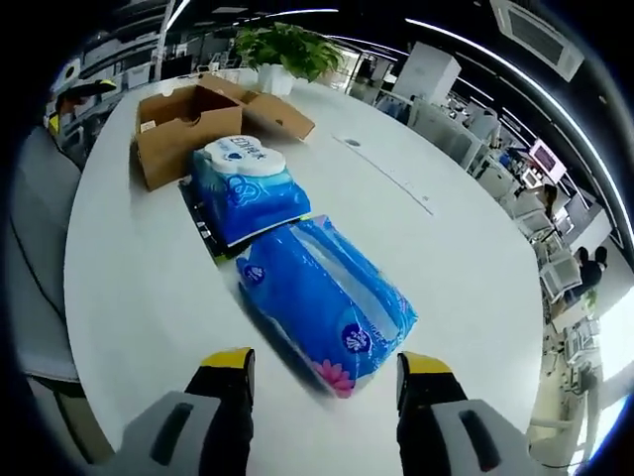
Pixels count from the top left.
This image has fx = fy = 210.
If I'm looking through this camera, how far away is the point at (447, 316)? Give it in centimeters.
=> The camera is 22.6cm from the point at (447, 316).
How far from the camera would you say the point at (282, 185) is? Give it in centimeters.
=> Around 18.6cm.
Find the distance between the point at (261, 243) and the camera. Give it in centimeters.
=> The depth is 14.7cm.
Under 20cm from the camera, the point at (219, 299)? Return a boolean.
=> true
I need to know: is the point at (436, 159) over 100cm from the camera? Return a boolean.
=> false
